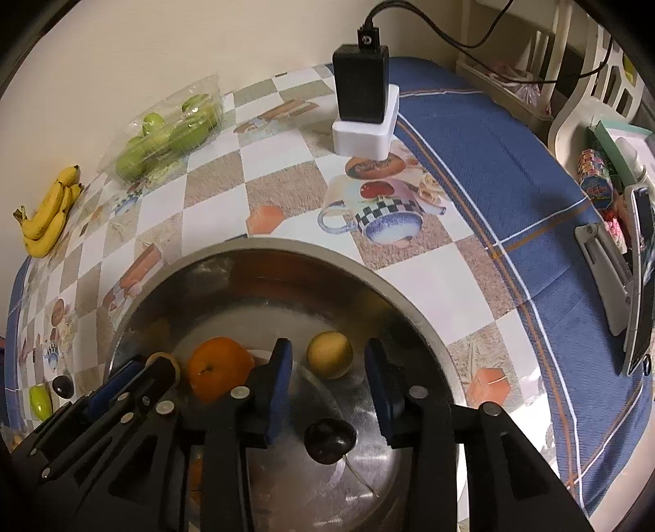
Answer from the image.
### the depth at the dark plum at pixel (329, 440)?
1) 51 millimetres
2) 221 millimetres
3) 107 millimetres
3

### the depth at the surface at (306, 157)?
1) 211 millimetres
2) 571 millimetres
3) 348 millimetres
1

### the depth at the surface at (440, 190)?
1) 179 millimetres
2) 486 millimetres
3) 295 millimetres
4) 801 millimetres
1

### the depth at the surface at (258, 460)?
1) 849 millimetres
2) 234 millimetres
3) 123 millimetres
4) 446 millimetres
3

